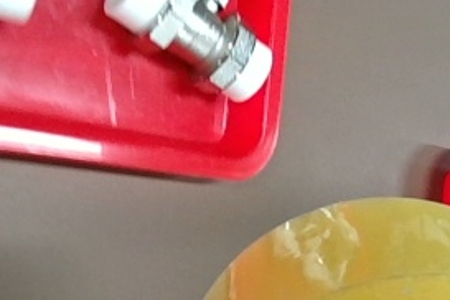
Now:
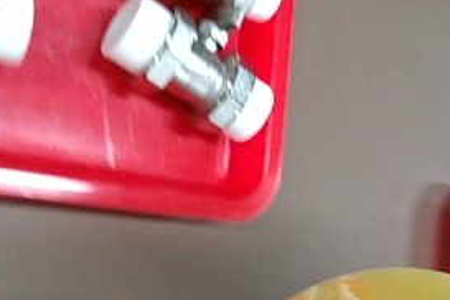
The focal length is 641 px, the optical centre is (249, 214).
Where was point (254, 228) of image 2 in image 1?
[251, 187]
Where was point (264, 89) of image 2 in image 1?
[264, 50]
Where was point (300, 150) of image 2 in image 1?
[296, 111]
